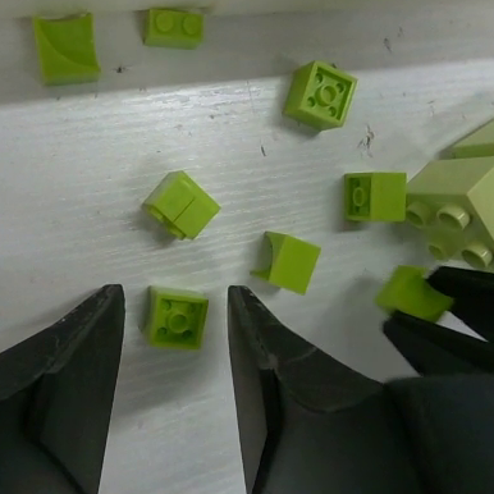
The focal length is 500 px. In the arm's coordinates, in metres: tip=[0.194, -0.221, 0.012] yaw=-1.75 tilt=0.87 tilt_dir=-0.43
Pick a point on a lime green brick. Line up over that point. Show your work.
Lime green brick: at (293, 256)
Going straight down, the gripper lands at: (179, 294)
Gap right in the picture ≈ 0.035 m
Gap up in the picture ≈ 0.011 m
Picture right, in the arm's axes = (cos(yaw), sin(yaw)) = (cos(-1.75), sin(-1.75)) = (-0.178, -0.984)
Picture up, in the arm's axes = (-sin(yaw), cos(yaw)) = (0.984, -0.178)
Move = gap right × picture right + gap up × picture up = 0.035 × (-0.178, -0.984) + 0.011 × (0.984, -0.178) = (0.005, -0.036) m
New position = tip + move = (0.194, -0.221) + (0.005, -0.036) = (0.199, -0.257) m
Distance to move = √(0.005² + (-0.036)²) = 0.036 m
Lined up before the move (within 0.02 m)? 0.036 ≥ 0.02, so no
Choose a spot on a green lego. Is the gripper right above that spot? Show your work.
Green lego: at (321, 90)
Going straight down, the gripper lands at: (179, 294)
Gap right in the picture ≈ 0.044 m
Gap up in the picture ≈ 0.062 m
Picture right, in the arm's axes = (cos(yaw), sin(yaw)) = (cos(-1.75), sin(-1.75)) = (-0.178, -0.984)
Picture up, in the arm's axes = (-sin(yaw), cos(yaw)) = (0.984, -0.178)
Move = gap right × picture right + gap up × picture up = 0.044 × (-0.178, -0.984) + 0.062 × (0.984, -0.178) = (0.053, -0.054) m
New position = tip + move = (0.194, -0.221) + (0.053, -0.054) = (0.247, -0.275) m
Distance to move = √(0.053² + (-0.054)²) = 0.076 m
Lined up (within 0.02 m)? 0.076 ≥ 0.02, so no
